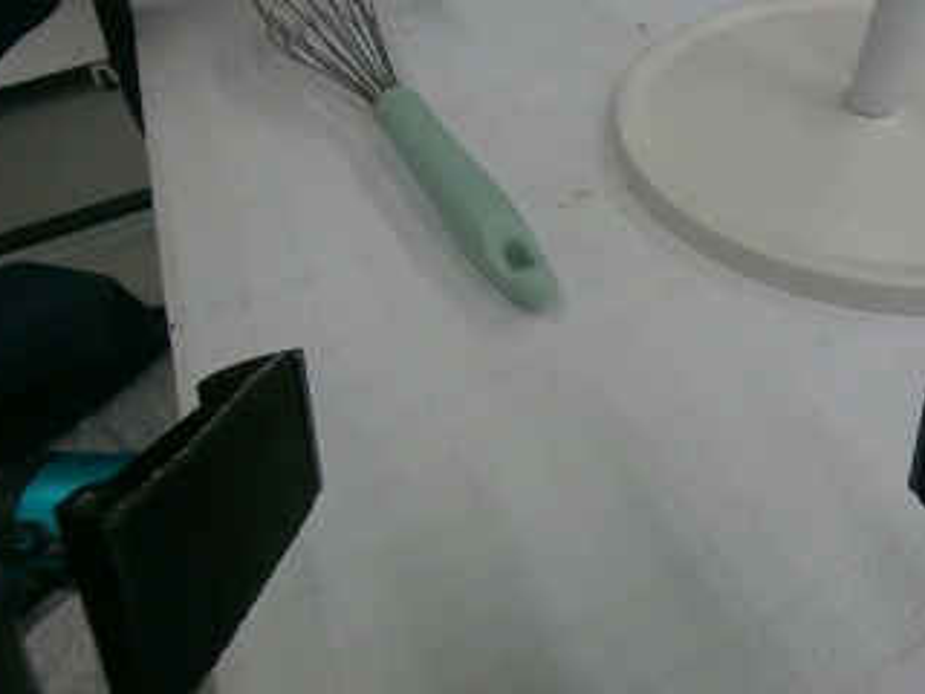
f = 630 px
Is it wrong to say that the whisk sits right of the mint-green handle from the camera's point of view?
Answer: yes
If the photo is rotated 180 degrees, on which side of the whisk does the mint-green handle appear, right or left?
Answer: left
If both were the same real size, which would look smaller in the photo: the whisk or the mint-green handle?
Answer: the whisk
